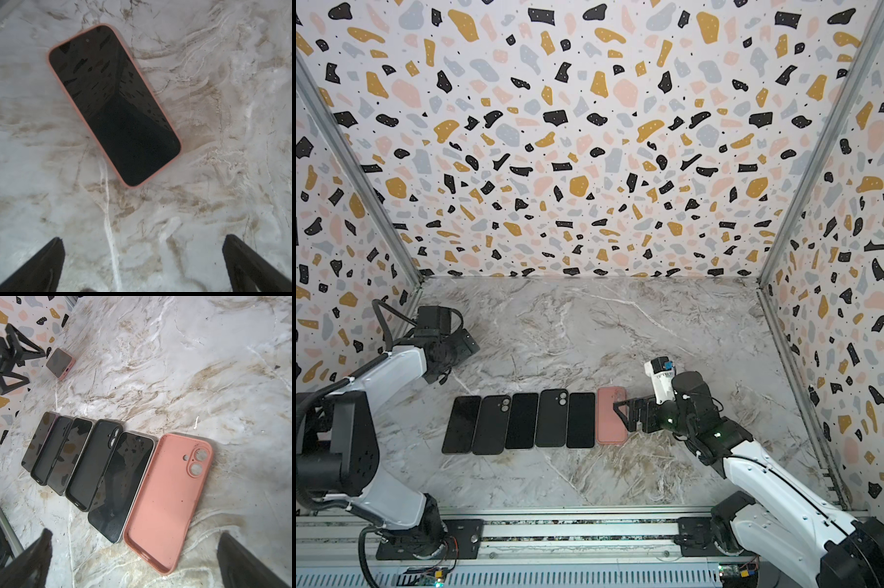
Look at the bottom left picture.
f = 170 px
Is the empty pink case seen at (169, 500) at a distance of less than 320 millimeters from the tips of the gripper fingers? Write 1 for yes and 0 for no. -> 1
